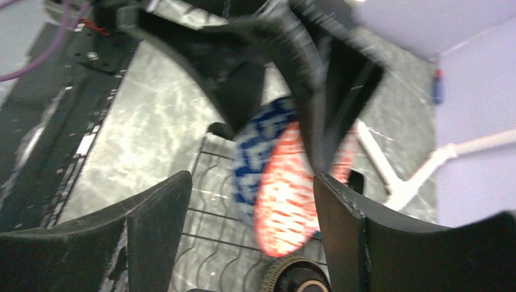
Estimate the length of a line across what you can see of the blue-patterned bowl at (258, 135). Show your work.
True size ≈ 6.3 cm
Edges: (236, 204), (276, 99)
Size in pixels = sqrt((276 - 236)^2 + (204 - 99)^2) = 112 px
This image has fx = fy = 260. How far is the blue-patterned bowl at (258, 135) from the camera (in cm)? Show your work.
Distance = focal length * true size / size in pixels = 260 * 6.3 / 112 = 14.6 cm
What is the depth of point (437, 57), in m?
0.75
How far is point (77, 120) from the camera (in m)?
0.39
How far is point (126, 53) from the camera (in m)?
0.44
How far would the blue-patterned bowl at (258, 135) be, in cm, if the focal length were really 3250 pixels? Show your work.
Distance = focal length * true size / size in pixels = 3250 * 6.3 / 112 = 182.8 cm
